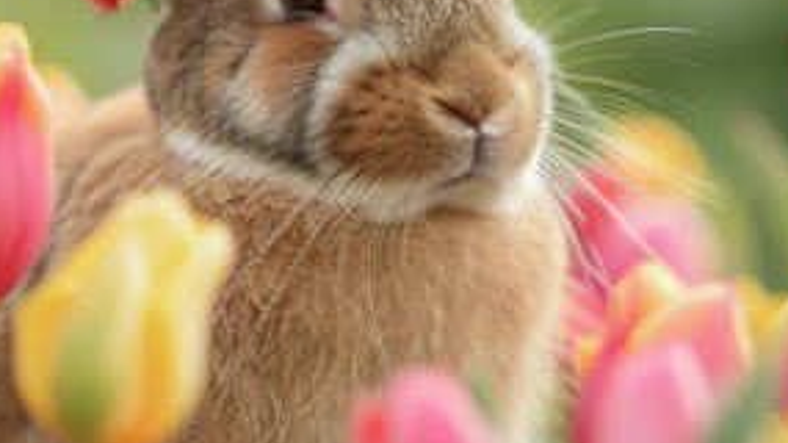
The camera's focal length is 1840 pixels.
(1) Please tell me the depth of the yellow tulip near <123, 328> as seen from the camera. Use millimeters. Answer in a sentence.
Solution: Relative to the camera, the yellow tulip near <123, 328> sits at a depth of 340 millimeters.
(2) How far is the point at <81, 344> away from the yellow tulip near <123, 328>? Use millimeters. Answer in a sentence.
Solution: The point at <81, 344> and the yellow tulip near <123, 328> are 8 millimeters apart.
(3) How far is it from the point at <67, 377> over to the point at <103, 294>? Use millimeters. Answer in a sentence.
Solution: distance from the point at <67, 377> to the point at <103, 294> is roughly 18 millimeters
(4) Say the depth of the point at <67, 377>. Use millimeters. Answer in a sentence.
Solution: The camera sees the point at <67, 377> at a depth of 342 millimeters.
(5) Depth to the point at <134, 344>, please. Use millimeters. Answer in a sentence.
Solution: The point at <134, 344> appears at a camera distance of 343 millimeters.
(6) How far away from the viewer does the point at <81, 344> sit? Use millimeters. Answer in a sentence.
Solution: In camera coordinates, the point at <81, 344> has a depth of 340 millimeters.
(7) Guess how far the point at <103, 294> is from the lens. Use millimeters. Answer in a sentence.
Solution: The camera sees the point at <103, 294> at a depth of 338 millimeters.
